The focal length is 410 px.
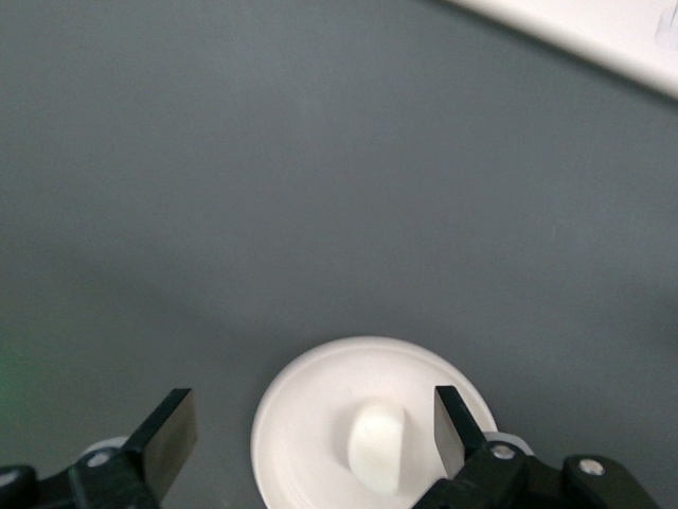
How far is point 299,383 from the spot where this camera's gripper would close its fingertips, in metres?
0.188

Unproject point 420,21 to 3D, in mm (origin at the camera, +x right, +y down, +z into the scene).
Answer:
(61, -186, 319)

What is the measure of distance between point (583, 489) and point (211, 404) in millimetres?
341

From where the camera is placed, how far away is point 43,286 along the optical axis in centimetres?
38.6

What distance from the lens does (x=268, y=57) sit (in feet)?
1.109

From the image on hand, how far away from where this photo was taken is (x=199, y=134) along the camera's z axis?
1.155 ft

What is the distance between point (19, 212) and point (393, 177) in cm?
35.0

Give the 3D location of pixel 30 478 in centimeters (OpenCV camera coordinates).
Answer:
(-7.7, 5.4, 10.0)

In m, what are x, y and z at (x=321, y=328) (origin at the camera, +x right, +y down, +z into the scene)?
(-0.018, 0.059, 0.352)

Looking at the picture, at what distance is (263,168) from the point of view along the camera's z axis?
0.347 meters

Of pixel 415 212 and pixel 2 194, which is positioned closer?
pixel 415 212

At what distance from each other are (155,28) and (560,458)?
49.5 cm

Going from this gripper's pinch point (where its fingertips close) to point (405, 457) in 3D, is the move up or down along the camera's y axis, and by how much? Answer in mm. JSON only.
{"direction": "down", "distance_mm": 105}

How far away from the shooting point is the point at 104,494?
0.091 metres

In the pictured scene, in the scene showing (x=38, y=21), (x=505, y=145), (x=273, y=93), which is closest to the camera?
(x=505, y=145)

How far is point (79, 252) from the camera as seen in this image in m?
0.378

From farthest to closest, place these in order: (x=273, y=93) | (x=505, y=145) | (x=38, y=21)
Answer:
1. (x=38, y=21)
2. (x=273, y=93)
3. (x=505, y=145)

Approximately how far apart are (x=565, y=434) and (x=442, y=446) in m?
0.251

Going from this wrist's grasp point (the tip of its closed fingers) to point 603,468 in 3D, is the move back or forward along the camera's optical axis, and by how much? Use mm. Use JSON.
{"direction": "back", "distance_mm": 69}

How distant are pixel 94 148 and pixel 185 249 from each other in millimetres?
124

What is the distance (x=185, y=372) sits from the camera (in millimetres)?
373

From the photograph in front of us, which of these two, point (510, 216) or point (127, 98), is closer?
point (510, 216)

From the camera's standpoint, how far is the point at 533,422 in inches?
13.08

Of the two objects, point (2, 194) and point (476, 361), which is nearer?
point (476, 361)

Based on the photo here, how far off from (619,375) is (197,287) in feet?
1.167

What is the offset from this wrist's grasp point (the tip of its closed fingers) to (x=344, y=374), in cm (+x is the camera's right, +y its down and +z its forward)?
(1.2, 3.4, 17.9)

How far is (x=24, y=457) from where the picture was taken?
405 millimetres
